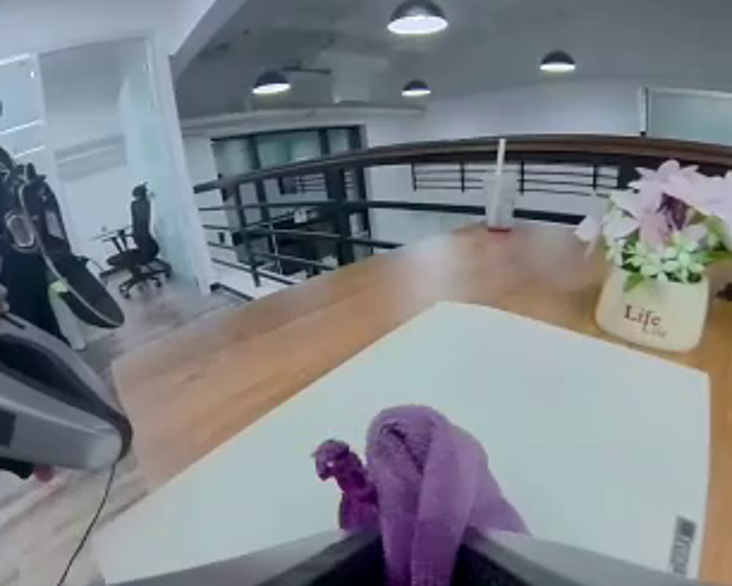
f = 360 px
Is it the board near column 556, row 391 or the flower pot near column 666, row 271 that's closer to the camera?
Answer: board
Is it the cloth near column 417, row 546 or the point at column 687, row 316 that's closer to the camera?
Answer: cloth near column 417, row 546
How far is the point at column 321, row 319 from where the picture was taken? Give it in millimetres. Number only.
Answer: 504
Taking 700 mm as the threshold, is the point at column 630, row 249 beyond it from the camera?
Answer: no
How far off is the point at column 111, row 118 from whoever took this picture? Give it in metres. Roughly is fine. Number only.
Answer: 4.11
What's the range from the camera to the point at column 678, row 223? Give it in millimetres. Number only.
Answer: 263
